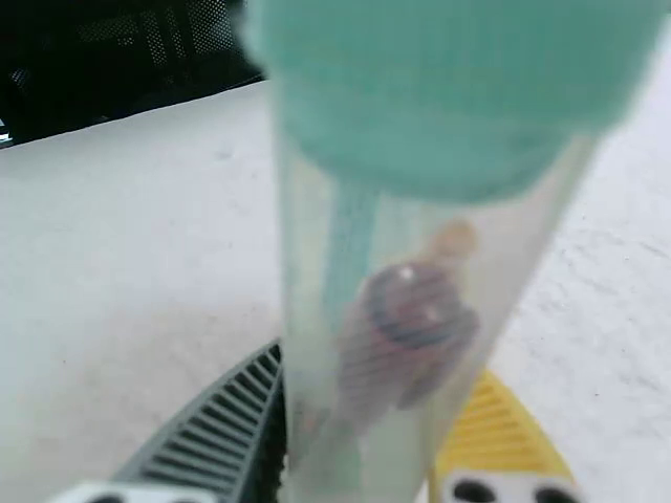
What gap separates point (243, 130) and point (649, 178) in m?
0.314

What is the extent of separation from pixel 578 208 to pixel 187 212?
0.879 feet

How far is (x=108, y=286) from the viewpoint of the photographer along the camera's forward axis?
28.8 centimetres

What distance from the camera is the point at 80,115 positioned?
0.571 metres

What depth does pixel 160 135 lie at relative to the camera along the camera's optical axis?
40.2cm

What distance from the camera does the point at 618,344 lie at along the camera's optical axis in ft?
0.814

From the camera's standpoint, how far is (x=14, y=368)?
0.251 metres

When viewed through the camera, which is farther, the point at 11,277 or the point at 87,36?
the point at 87,36

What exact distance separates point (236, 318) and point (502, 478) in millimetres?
206

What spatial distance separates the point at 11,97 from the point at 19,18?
0.389 ft

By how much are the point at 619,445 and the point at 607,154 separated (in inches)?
9.22

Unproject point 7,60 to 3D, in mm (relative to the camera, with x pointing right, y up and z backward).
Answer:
(-346, 204, -498)

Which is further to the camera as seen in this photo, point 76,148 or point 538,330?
point 76,148

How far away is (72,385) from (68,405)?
0.011 m

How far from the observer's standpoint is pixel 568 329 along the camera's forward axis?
0.837ft

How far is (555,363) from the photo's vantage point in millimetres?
242

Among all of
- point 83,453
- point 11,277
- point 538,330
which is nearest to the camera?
point 83,453

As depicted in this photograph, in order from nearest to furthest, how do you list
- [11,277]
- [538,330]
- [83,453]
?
[83,453] → [538,330] → [11,277]

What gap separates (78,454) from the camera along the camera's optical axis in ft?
0.717

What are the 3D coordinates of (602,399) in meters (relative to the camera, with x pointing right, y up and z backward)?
(0.128, -0.070, -0.227)

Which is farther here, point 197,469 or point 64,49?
point 64,49

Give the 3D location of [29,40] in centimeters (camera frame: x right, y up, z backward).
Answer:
(-31.4, 21.9, -48.4)

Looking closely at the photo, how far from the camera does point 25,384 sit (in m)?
0.244
